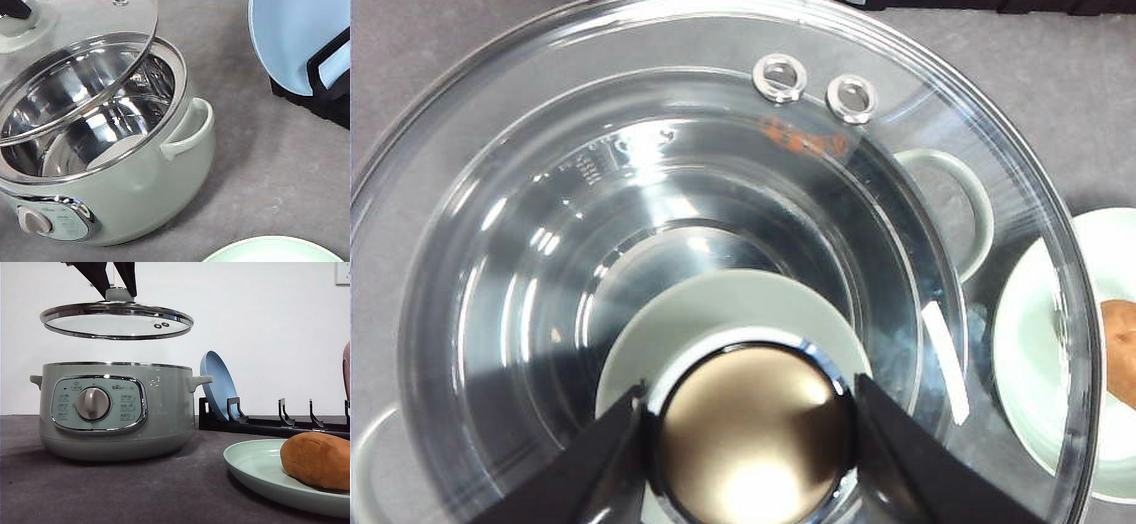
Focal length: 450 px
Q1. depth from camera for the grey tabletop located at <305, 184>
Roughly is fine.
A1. Roughly 51 cm

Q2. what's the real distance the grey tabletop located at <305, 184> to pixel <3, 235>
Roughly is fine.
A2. Roughly 39 cm

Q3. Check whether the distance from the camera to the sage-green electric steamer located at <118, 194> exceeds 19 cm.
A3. Yes

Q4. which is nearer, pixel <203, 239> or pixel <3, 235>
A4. Pixel <203, 239>

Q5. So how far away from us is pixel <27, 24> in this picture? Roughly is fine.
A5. Roughly 54 cm

